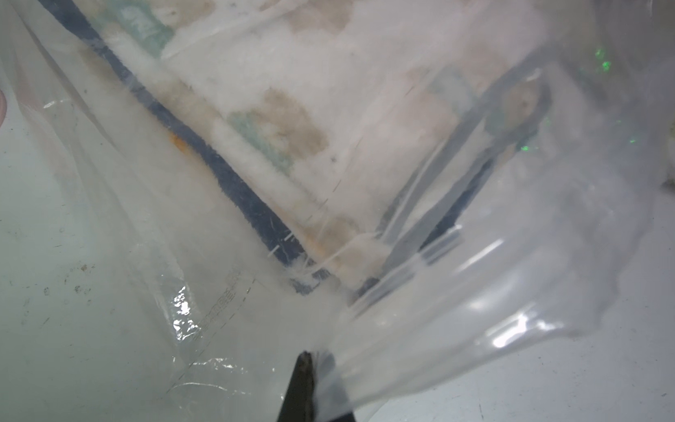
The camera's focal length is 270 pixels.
* **point column 87, row 356 → the blanket seen at column 289, row 97 length:** 213 mm
* **point column 87, row 356 compared to point column 250, row 32, nearer:** Point column 250, row 32
* **further back: point column 189, row 322 or point column 239, row 76:** Point column 189, row 322
* **lens-to-point column 6, row 73 distance:** 237 mm
* **3D dist point column 250, row 32 to point column 321, row 5:** 38 mm
* **measured distance point column 239, row 76 to point column 189, row 322:** 162 mm
* **viewer distance to the blanket seen at column 289, row 97:** 133 mm
* **viewer distance to point column 293, row 26:** 138 mm
